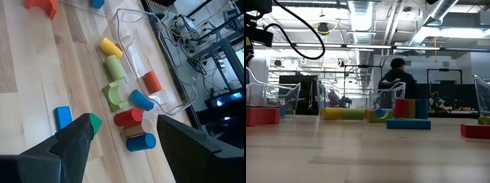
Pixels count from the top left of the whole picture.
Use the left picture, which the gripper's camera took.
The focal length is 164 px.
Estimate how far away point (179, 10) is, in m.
3.294
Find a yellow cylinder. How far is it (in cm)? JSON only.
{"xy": [110, 47], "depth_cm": 40.6}
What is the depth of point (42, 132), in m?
0.274
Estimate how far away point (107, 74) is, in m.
0.410
